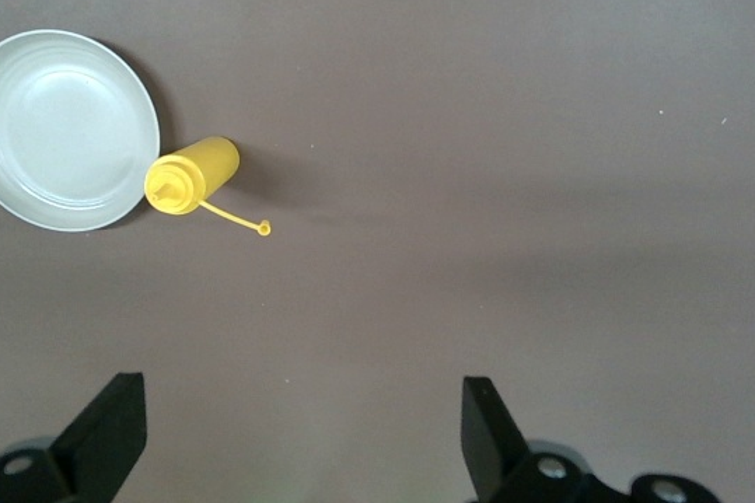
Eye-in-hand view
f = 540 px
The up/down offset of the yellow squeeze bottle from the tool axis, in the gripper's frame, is 4.2 centimetres up.
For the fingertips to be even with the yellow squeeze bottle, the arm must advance 24.2 centimetres.
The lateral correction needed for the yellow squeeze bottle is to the left.
